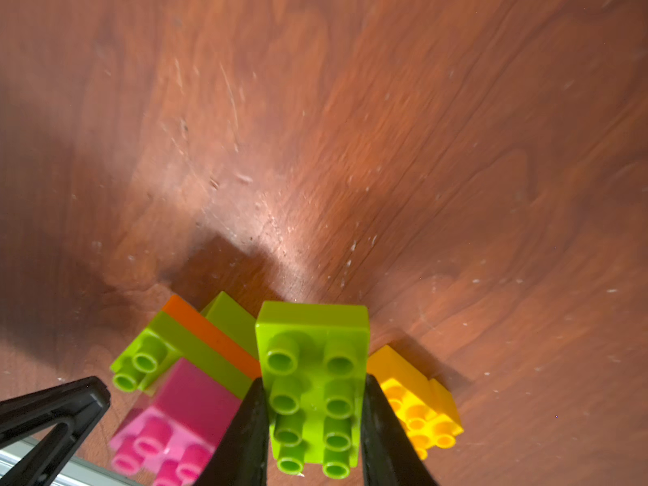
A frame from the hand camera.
How far is the lime green studded plastic brick at (313,403) to point (555,217) in cm? Number only.
11.2
Please report the distance between the lens and the lime green studded plastic brick at (313,403). Measure in cm. Number only.
8.3
Which is the far one, point (374,233) or point (302,82)?
point (374,233)
